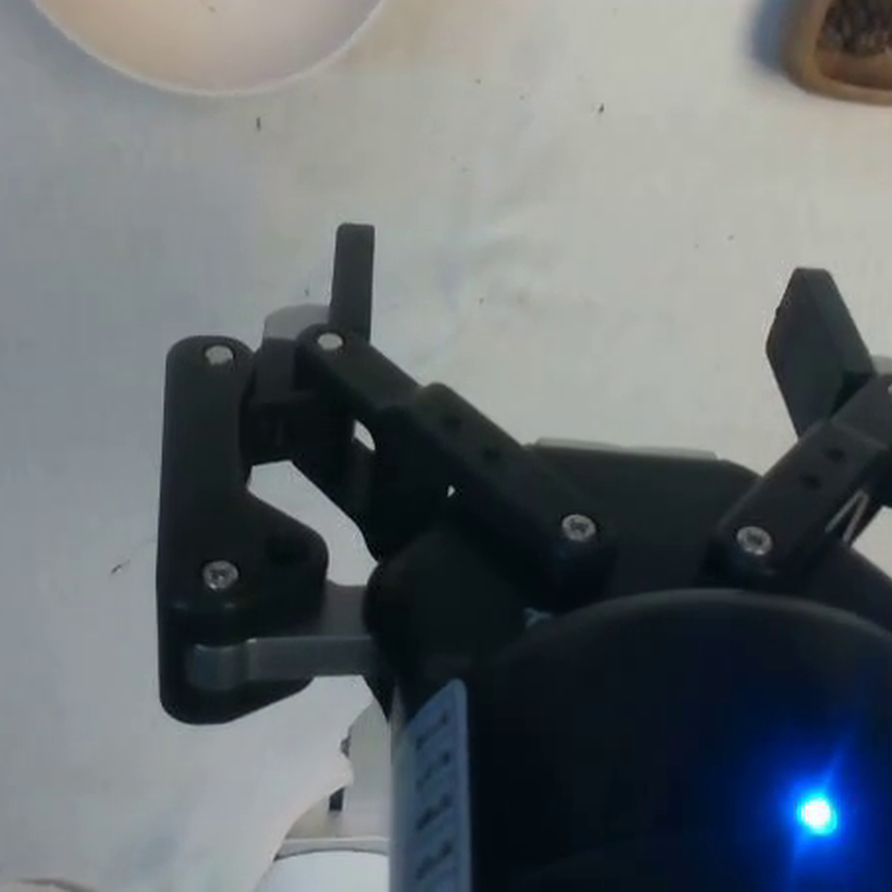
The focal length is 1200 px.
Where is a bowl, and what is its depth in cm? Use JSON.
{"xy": [192, 18], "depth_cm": 39.3}
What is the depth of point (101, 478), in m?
0.551
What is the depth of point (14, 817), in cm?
72.6
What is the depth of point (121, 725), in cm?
67.4
